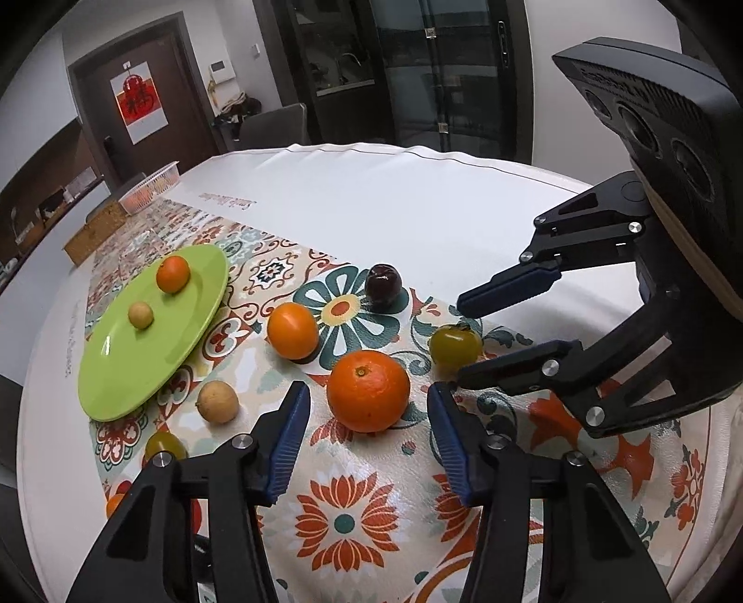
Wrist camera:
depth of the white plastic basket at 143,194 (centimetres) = 67
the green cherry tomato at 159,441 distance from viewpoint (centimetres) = 12
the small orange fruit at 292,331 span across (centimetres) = 3
